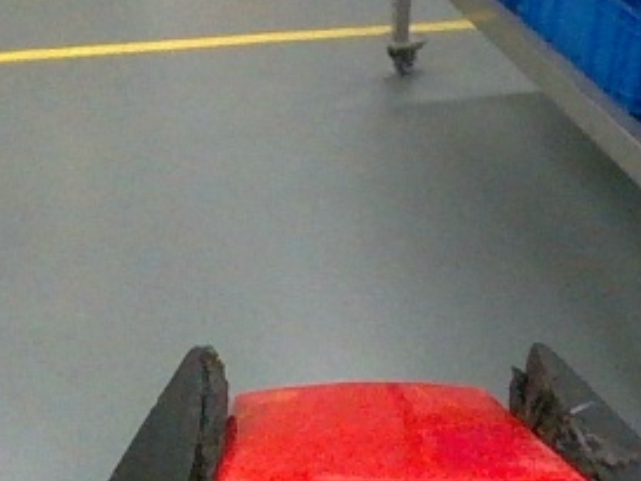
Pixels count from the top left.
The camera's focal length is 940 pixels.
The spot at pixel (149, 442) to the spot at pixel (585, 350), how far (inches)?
It comes to 63.9 in.
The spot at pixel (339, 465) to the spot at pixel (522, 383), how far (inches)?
It comes to 0.7 in.
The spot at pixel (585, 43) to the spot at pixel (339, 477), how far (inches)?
It comes to 63.7 in.
